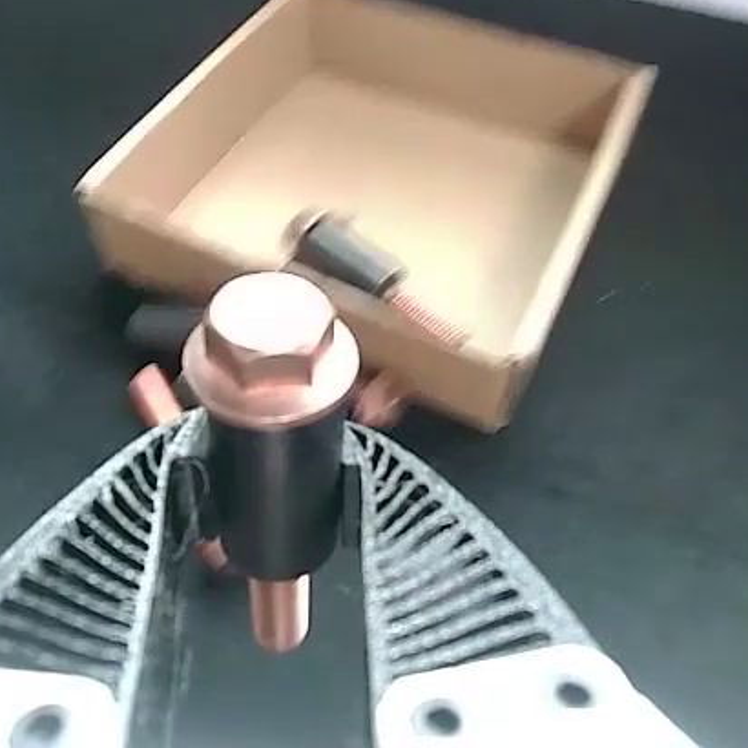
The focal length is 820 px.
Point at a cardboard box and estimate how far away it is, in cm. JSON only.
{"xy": [451, 183], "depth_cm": 34.8}
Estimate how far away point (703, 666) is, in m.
0.221
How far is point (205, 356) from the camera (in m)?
0.111
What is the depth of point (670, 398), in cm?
27.8
